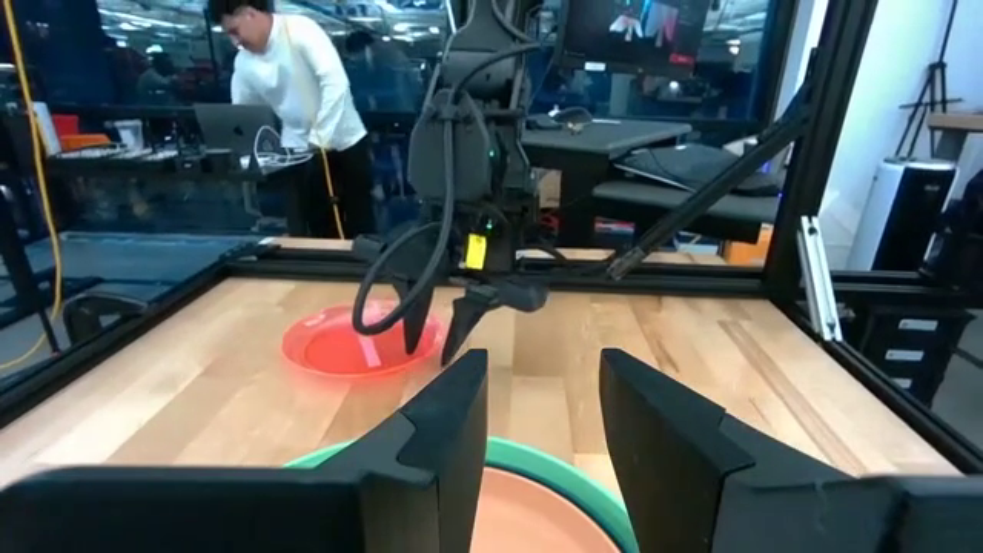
How far is the light green plate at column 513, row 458 displaced vertically from the end effector's aim, in the end effector frame in centimeters? Round it.

13cm down.

What's the approach-axis offset to the light green plate from the fingertips in centimeters? Round it.

13cm.

